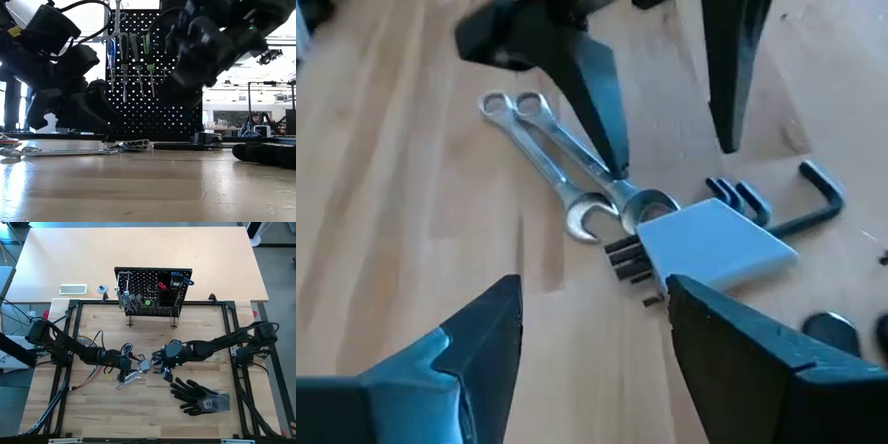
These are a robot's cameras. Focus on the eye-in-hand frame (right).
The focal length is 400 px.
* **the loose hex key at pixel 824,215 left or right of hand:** right
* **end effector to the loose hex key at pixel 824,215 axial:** 7.5 cm
